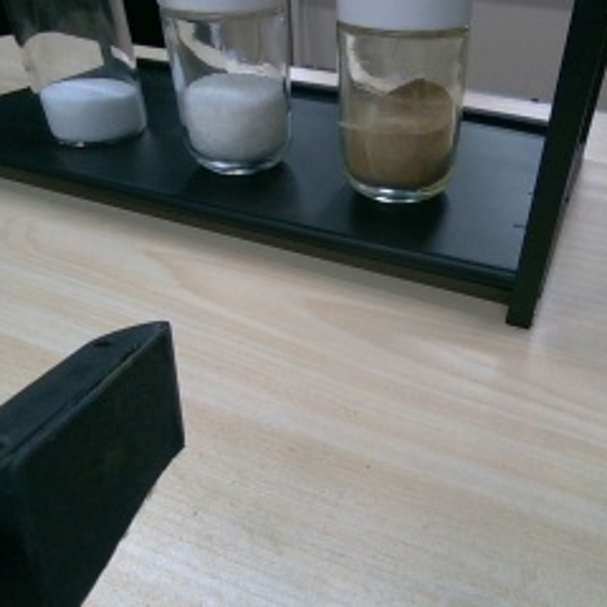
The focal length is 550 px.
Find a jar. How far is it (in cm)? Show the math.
Position in the image: (223, 34)
Endpoints: (175, 87), (289, 87)
Size in the image = 289 - 175 = 114 px
Physical size ~ 5.6 cm
Depth = focal length * physical size / size in the image = 550 * 5.6 / 114 = 27.0 cm
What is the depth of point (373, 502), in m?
0.15
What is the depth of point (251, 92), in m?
0.27
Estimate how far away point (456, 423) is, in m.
0.18
